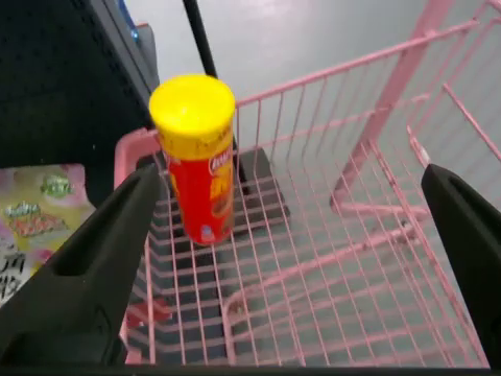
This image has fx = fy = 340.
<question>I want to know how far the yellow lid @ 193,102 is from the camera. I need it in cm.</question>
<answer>Roughly 27.3 cm.</answer>
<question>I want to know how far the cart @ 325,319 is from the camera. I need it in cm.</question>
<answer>Roughly 91.8 cm.</answer>
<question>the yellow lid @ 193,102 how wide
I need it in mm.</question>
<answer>Just about 62 mm.</answer>
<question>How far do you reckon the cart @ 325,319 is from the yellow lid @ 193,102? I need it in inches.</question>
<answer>31.5 in</answer>
